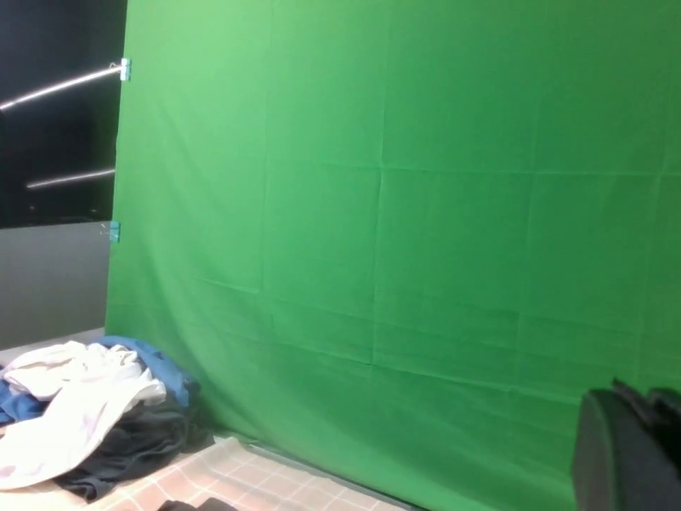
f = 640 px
What's the depth of the surface at <608, 211> in this frame?
Answer:
606 mm
Depth estimate for the surface at <269, 445>, please.
Answer:
805 mm
Nearer to camera: the surface at <644, 40>, or the surface at <120, 44>?
Answer:
The surface at <644, 40>
What depth would a depth sensor at the camera report for the surface at <577, 312>?
Answer:
629 mm
From this vantage point, how far off is the surface at <516, 99>?
Answer:
636 mm
At what distance from the camera does the surface at <452, 197> appear?
Answer:
675 mm
